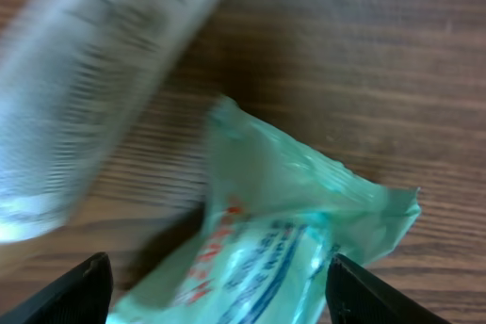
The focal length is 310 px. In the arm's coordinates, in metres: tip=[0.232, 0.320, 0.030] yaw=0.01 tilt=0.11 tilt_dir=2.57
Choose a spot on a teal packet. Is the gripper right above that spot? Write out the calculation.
Teal packet: pixel (294, 212)
Where the gripper would land: (221, 238)
Error right in the picture ~ 0.025 m
Error up in the picture ~ 0.010 m
Picture right, in the arm's axes = (cos(yaw), sin(yaw)) = (cos(0.01), sin(0.01)) = (1.000, 0.010)
Picture up, in the arm's axes = (-sin(yaw), cos(yaw)) = (-0.010, 1.000)
Move = error right * picture right + error up * picture up = 0.025 * (1.000, 0.010) + 0.010 * (-0.010, 1.000) = (0.025, 0.010) m
Goal = tip + move = (0.232, 0.320) + (0.025, 0.010) = (0.257, 0.330) m
Length of the move = sqrt(0.025**2 + 0.010**2) = 0.027 m
Lined up (within 0.02 m)? 0.027 >= 0.02, so no
